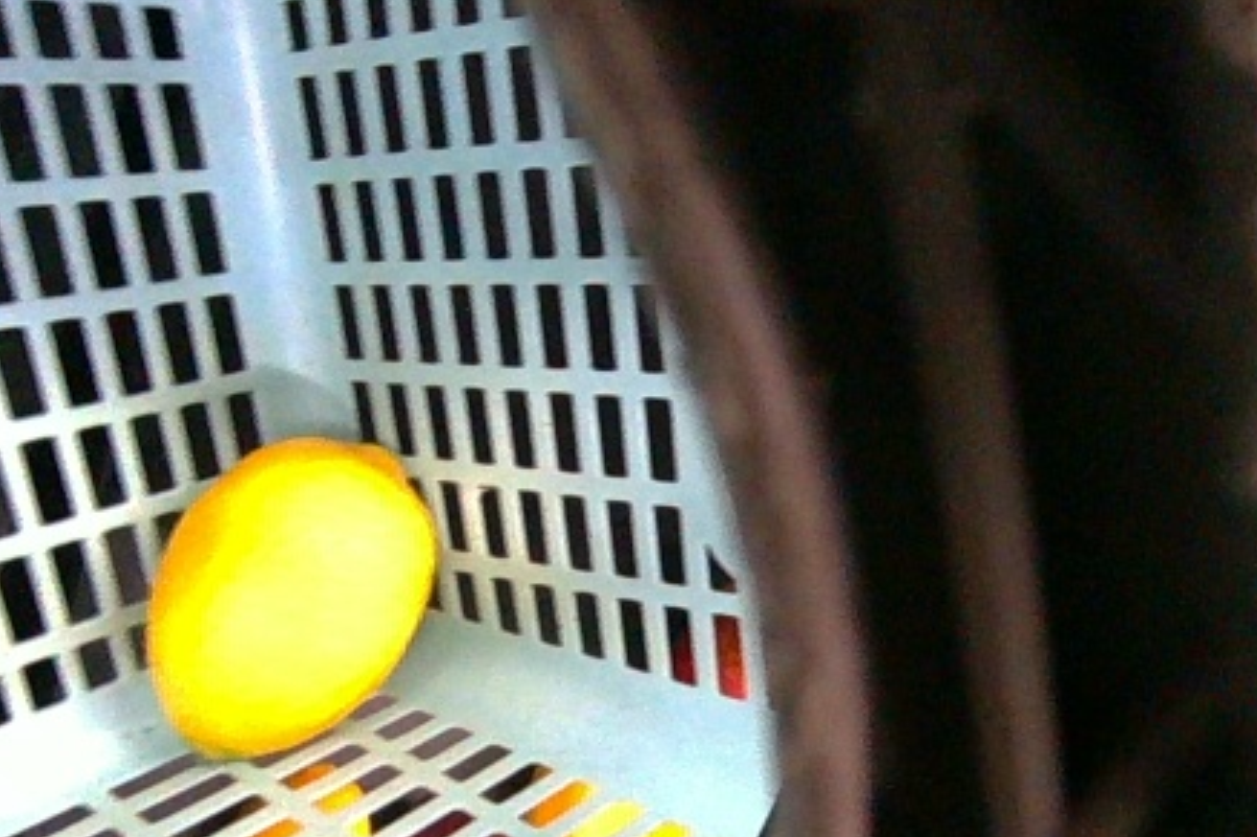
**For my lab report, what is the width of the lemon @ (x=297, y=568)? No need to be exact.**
Approx. 7 centimetres

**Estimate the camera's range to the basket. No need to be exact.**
Approx. 28 centimetres

